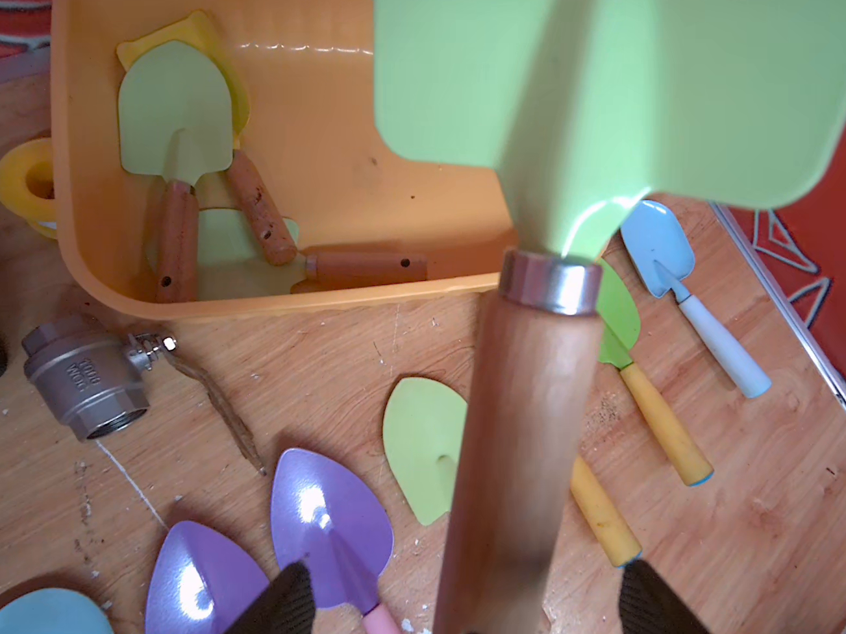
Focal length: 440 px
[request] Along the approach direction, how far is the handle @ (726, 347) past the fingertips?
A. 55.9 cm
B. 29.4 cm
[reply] B
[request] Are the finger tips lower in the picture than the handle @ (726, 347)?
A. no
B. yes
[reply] B
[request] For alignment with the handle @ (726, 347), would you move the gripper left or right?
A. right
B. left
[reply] A
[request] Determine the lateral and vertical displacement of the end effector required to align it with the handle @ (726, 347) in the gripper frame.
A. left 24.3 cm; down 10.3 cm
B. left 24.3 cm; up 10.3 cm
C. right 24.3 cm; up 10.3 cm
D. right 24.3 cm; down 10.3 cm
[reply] D
